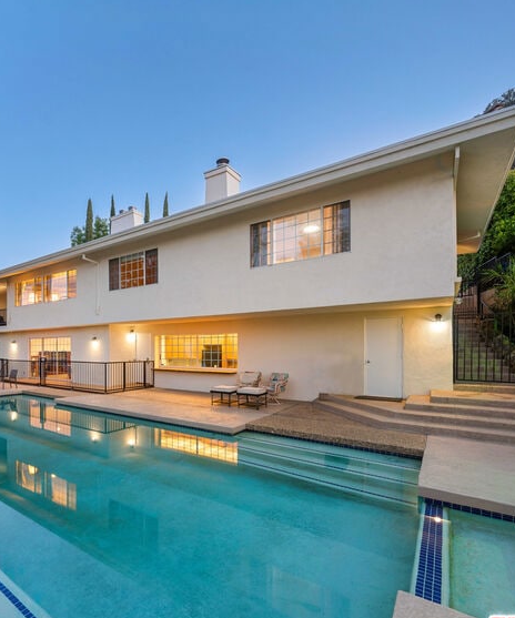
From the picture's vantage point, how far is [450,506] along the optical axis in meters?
5.07

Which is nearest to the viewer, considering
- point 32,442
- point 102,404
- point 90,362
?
point 32,442

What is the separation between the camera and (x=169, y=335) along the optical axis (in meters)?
14.0

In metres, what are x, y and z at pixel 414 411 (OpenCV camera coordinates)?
(3.33, 2.14, 8.22)

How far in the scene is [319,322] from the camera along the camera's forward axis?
10.9m

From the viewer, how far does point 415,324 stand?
949cm

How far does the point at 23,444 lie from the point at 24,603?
576 centimetres

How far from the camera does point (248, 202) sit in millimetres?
8862

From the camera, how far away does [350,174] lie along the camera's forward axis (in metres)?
7.48

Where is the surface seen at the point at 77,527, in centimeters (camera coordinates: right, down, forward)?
(-223, 266, 464)

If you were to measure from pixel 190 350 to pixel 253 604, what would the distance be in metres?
10.5

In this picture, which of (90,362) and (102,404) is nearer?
(102,404)

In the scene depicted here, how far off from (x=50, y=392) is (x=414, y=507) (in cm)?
1299

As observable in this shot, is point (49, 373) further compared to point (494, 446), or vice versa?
point (49, 373)

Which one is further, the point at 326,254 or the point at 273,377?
the point at 273,377

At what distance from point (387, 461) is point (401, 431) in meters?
1.25

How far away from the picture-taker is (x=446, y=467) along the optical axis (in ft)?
19.1

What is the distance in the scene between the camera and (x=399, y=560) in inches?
159

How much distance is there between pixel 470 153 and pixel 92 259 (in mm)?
12460

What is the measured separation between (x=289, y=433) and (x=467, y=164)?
6564mm

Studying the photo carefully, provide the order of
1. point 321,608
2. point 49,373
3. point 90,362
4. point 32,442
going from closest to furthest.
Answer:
point 321,608, point 32,442, point 90,362, point 49,373

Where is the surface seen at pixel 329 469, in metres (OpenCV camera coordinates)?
(1.18, 2.67, 6.46)

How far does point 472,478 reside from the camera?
5.42m
